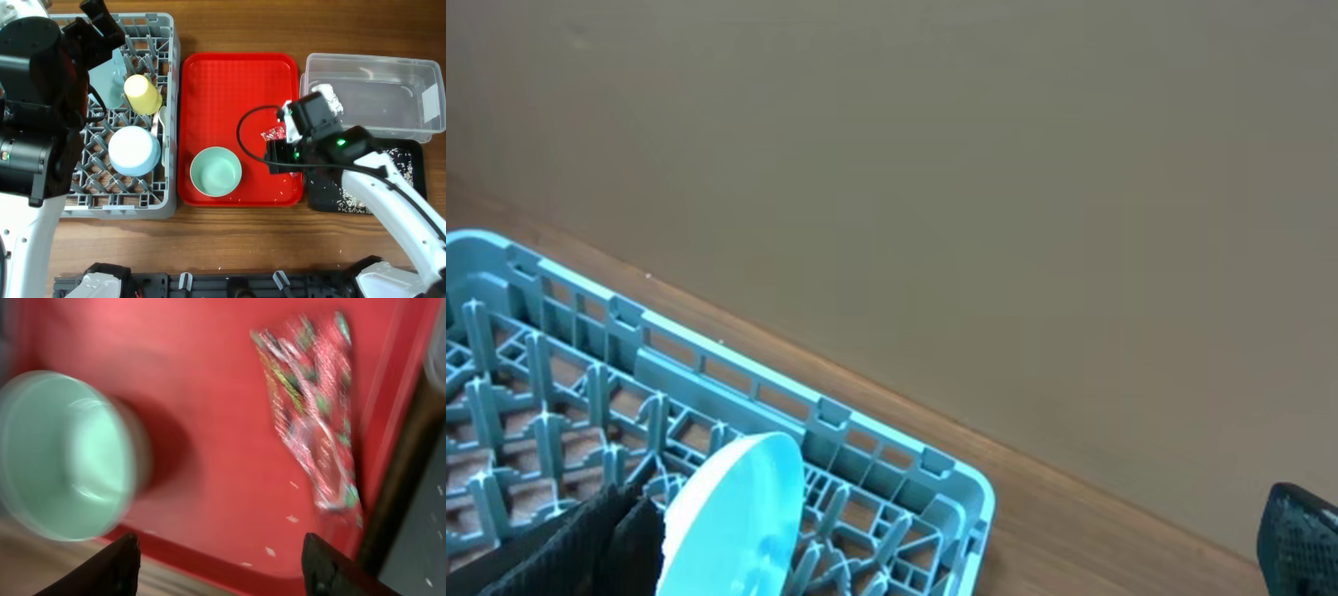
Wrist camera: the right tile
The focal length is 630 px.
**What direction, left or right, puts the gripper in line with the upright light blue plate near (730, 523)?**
left

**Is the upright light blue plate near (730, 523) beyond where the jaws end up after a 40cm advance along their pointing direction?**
No.

